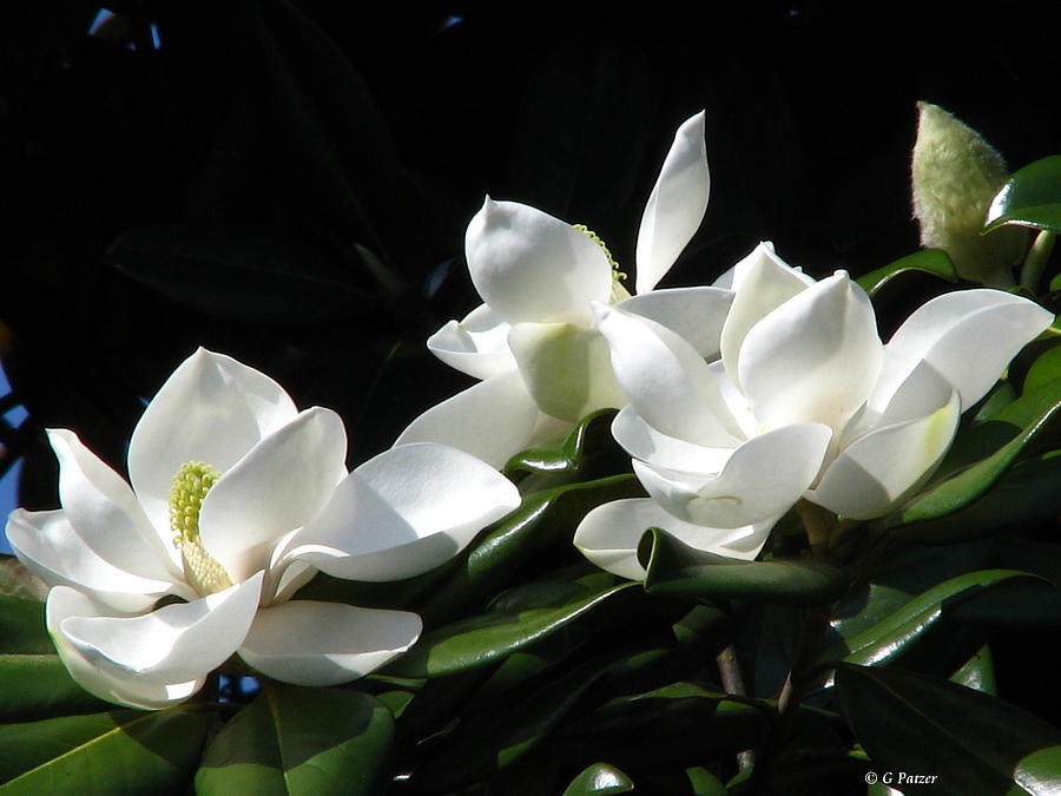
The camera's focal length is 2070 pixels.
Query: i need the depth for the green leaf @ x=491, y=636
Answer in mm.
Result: 741
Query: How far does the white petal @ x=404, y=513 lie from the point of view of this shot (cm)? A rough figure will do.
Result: 76
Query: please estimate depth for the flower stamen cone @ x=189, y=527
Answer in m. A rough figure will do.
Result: 0.78
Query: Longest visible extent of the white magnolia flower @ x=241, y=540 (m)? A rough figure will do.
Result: 0.18
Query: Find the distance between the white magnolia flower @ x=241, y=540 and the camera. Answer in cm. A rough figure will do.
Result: 76
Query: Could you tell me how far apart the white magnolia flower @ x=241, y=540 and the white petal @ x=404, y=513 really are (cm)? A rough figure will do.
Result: 6
